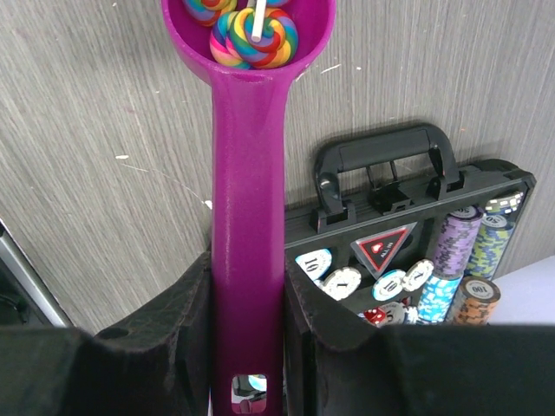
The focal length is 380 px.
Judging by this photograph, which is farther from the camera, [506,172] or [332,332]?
[506,172]

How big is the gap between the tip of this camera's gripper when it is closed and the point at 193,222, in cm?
18.5

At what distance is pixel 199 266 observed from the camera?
0.390 feet

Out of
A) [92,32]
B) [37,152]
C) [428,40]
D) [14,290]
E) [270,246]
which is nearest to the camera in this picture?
[270,246]

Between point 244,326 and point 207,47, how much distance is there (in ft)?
0.303

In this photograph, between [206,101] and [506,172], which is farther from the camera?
[506,172]

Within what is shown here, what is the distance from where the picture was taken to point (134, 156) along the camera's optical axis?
271mm

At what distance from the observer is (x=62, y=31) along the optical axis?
8.41 inches

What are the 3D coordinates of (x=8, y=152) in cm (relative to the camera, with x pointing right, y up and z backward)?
(-17.8, 3.7, -23.6)

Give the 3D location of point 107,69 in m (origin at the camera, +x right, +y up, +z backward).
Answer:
(-0.108, 0.088, -0.234)

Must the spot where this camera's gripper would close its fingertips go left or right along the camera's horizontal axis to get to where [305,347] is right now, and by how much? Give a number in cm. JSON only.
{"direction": "right", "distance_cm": 1.7}

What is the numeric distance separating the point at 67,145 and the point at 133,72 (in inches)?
2.67

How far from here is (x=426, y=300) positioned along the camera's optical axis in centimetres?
42.2

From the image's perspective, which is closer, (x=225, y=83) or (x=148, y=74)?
(x=225, y=83)

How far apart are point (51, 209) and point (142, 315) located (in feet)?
0.768

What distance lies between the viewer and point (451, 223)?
0.364m

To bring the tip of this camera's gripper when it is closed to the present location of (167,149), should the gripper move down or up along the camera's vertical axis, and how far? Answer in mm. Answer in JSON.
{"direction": "up", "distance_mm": 64}

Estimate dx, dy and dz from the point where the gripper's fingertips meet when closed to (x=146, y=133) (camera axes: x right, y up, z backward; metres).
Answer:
(-0.083, 0.073, -0.117)

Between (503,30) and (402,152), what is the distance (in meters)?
0.137

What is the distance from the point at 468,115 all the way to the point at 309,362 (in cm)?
38.1

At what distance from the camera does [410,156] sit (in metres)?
0.341

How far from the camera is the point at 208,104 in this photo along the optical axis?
0.891ft

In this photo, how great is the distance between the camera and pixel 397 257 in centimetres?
37.8

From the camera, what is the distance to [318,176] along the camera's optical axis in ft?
1.040

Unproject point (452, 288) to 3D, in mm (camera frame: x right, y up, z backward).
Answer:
(185, -85, -407)

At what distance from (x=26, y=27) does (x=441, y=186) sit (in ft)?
1.091

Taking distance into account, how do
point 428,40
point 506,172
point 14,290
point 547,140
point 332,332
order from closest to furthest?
point 332,332, point 14,290, point 428,40, point 506,172, point 547,140
